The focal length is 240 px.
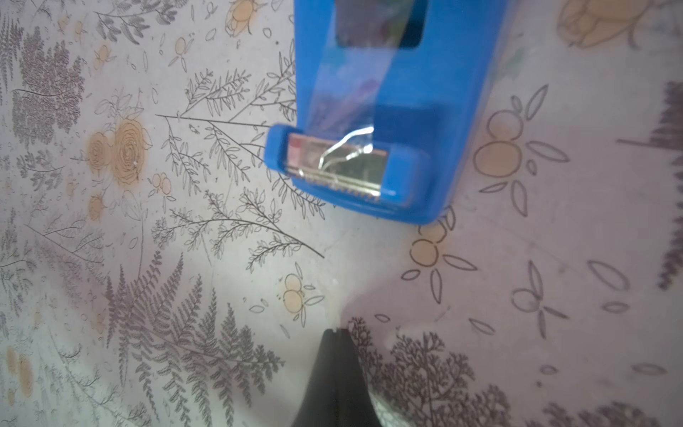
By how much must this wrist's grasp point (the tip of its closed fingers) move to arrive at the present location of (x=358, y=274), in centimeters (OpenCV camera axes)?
(0.8, -2.6, 0.1)

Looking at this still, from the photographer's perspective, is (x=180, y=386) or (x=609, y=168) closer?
(x=609, y=168)

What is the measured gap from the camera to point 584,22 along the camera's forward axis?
6.8cm

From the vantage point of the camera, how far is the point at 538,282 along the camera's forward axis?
0.073 meters

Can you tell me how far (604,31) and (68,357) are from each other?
36.6cm

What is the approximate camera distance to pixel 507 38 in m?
0.076

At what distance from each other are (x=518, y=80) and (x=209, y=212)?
14.4cm

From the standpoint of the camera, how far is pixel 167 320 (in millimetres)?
146

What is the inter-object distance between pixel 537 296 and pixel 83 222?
0.289 meters

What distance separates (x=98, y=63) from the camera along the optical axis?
0.180m

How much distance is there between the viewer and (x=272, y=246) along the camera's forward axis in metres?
0.114

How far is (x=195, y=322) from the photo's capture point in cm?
13.6

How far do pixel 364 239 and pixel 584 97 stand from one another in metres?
0.078

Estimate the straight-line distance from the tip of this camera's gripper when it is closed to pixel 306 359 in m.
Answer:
0.022

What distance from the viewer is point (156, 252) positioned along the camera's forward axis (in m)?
0.150

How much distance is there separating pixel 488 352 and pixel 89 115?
288mm

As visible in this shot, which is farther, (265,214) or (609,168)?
(265,214)

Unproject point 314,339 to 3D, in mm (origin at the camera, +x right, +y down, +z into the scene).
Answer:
(-10, 53, 104)

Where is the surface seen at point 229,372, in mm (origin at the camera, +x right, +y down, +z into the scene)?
(-57, 80, 125)

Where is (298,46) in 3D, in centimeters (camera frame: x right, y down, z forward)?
(-1.1, -4.4, 6.8)

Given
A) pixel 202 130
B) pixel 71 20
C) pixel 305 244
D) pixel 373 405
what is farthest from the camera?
pixel 71 20

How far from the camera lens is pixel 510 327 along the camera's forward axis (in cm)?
7.6

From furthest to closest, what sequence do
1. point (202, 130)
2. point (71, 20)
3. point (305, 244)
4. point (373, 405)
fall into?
1. point (71, 20)
2. point (202, 130)
3. point (305, 244)
4. point (373, 405)

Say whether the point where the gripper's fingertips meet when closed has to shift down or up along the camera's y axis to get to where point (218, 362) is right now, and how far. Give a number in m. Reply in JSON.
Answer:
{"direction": "down", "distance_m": 0.026}

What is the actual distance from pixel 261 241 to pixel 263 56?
8.4 cm

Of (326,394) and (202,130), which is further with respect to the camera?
(202,130)

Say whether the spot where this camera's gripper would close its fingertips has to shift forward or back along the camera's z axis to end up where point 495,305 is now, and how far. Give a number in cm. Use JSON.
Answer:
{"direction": "back", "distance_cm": 1.8}
